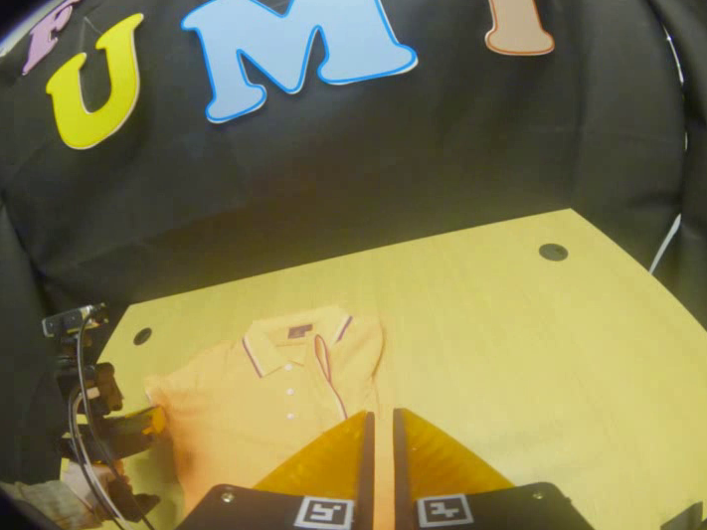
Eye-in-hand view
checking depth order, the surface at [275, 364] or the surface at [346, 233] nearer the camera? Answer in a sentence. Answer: The nearer one is the surface at [275, 364].
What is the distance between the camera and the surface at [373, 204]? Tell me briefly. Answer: 0.610 m from the camera.
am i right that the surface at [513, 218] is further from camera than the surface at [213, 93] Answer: yep
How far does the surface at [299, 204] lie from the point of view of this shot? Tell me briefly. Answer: 0.604 m or so.
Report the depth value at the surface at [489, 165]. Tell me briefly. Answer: Close to 0.552 m.
